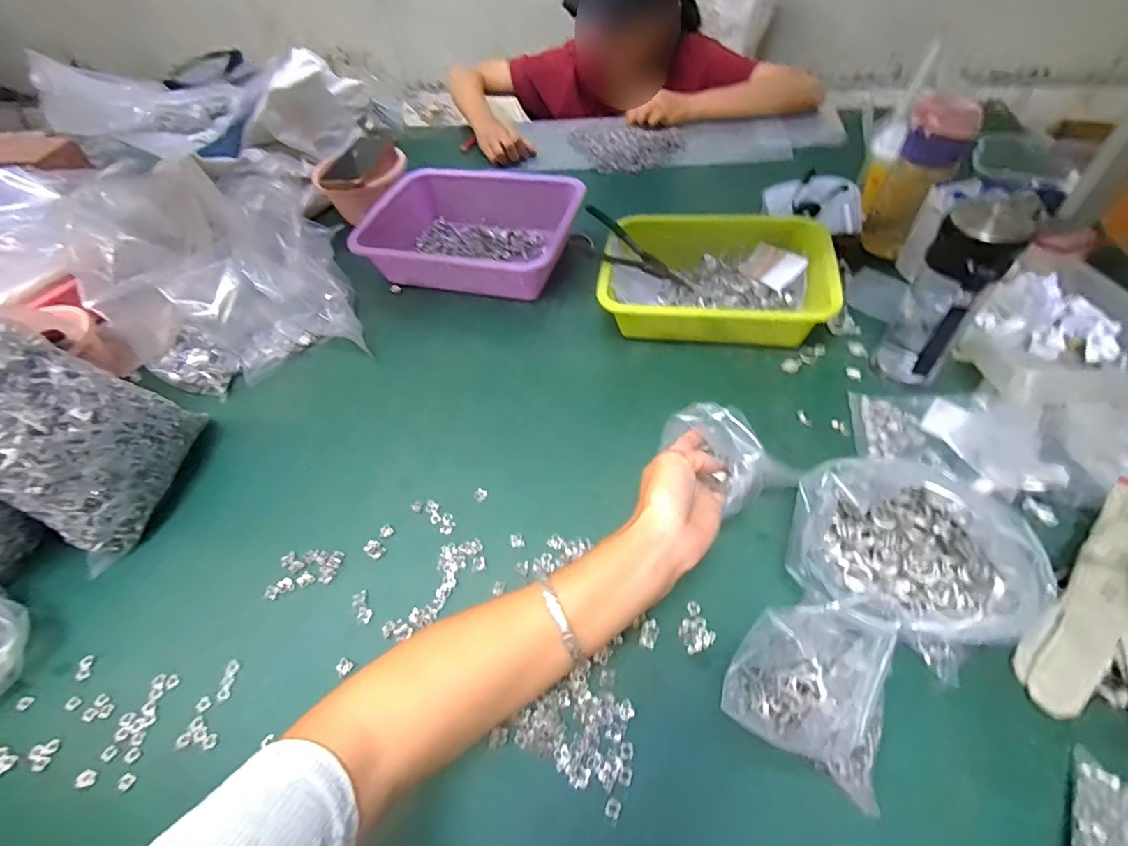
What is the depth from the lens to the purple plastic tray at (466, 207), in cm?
77.7
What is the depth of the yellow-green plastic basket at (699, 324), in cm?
65.3
